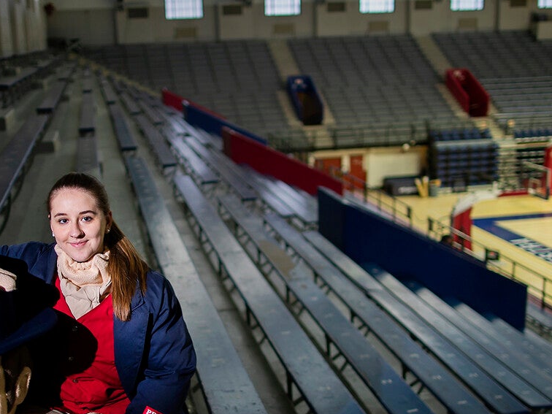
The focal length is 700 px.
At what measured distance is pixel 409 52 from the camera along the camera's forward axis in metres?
30.6

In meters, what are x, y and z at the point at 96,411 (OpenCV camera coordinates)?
(-0.65, 0.74, 2.45)

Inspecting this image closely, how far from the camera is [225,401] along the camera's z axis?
335 centimetres

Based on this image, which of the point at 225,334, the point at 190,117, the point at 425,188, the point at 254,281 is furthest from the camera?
the point at 425,188

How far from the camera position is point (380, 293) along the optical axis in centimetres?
731

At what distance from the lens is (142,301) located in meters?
2.31

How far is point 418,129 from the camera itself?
1029 inches

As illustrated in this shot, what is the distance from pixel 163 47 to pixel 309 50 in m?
6.17

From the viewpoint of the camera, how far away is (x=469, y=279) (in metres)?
9.24

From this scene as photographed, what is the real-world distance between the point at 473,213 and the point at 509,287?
521 inches

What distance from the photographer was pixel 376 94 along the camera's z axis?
28.0 metres

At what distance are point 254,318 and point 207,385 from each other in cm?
188

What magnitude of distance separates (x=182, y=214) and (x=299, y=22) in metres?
24.2

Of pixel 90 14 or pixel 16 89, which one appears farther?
pixel 90 14

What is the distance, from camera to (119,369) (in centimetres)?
232

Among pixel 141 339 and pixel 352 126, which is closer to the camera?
pixel 141 339

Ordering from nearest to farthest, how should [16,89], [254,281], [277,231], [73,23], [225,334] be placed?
[225,334] < [254,281] < [277,231] < [16,89] < [73,23]

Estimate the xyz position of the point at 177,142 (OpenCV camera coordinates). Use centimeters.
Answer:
(-177, -114, 1261)

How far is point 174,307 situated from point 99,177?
4.88 m

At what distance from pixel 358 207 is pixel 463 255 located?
1.71 meters

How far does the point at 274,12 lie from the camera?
30.9m

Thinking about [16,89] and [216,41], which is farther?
[216,41]

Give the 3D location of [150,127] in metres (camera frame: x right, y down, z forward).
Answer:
(-2.46, -1.55, 13.76)
